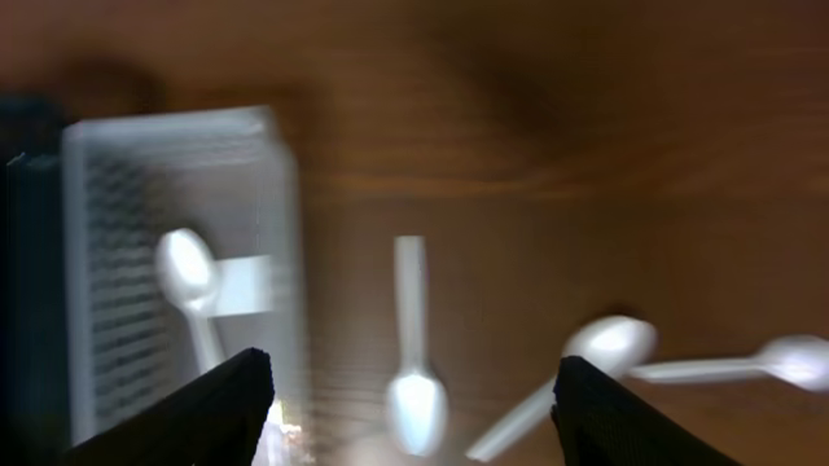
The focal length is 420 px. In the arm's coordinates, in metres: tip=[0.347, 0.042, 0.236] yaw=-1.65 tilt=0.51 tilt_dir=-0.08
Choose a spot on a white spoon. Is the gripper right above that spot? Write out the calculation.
White spoon: pixel (793, 360)
Going straight down, the gripper lands at: (412, 299)
Error right in the image ~ 0.304 m
Error up in the image ~ -0.048 m
Image right, in the arm's axes = (cos(yaw), sin(yaw)) = (cos(-1.65), sin(-1.65)) = (-0.079, -0.997)
Image up, in the arm's axes = (-sin(yaw), cos(yaw)) = (0.997, -0.079)
Move = error right * image right + error up * image up = 0.304 * (-0.079, -0.997) + (-0.048) * (0.997, -0.079) = (-0.072, -0.299) m
Target = tip + move = (0.347, 0.042) + (-0.072, -0.299) = (0.275, -0.257) m
Length of the move = sqrt((-0.072)**2 + (-0.299)**2) = 0.308 m
Lined up (within 0.02 m)? 0.308 >= 0.02, so no
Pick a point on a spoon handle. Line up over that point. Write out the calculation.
Spoon handle: pixel (409, 251)
Going straight down, the gripper lands at: (412, 299)
Error right in the image ~ -0.002 m
Error up in the image ~ 0.038 m
Image right, in the arm's axes = (cos(yaw), sin(yaw)) = (cos(-1.65), sin(-1.65)) = (-0.079, -0.997)
Image up, in the arm's axes = (-sin(yaw), cos(yaw)) = (0.997, -0.079)
Move = error right * image right + error up * image up = -0.002 * (-0.079, -0.997) + 0.038 * (0.997, -0.079) = (0.038, -0.001) m
Target = tip + move = (0.347, 0.042) + (0.038, -0.001) = (0.385, 0.041) m
Length of the move = sqrt(0.038**2 + (-0.001)**2) = 0.038 m
Lined up before the move (within 0.02 m)? 0.038 >= 0.02, so no
